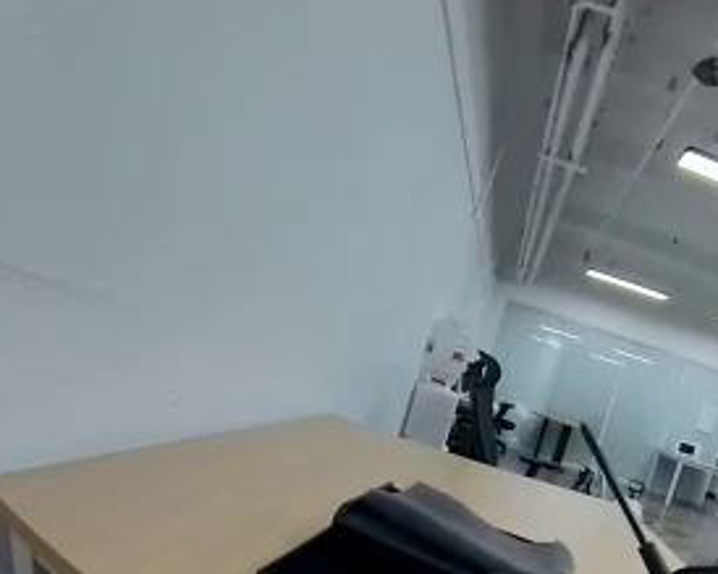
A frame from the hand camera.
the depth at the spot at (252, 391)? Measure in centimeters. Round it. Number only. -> 91
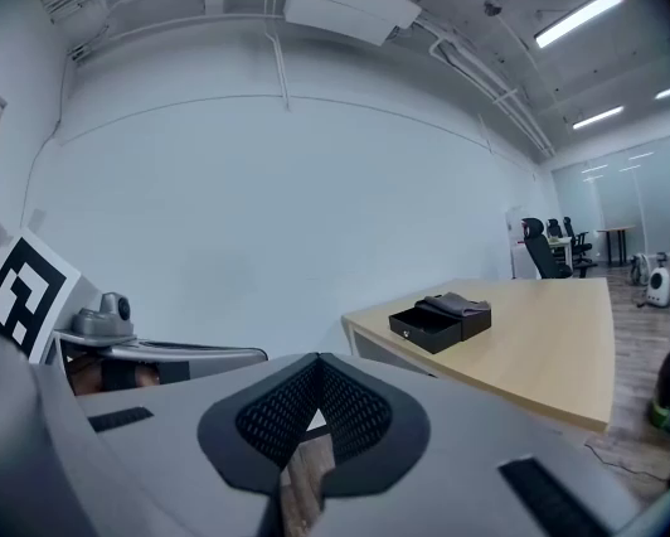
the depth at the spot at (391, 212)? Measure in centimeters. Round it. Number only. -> 111
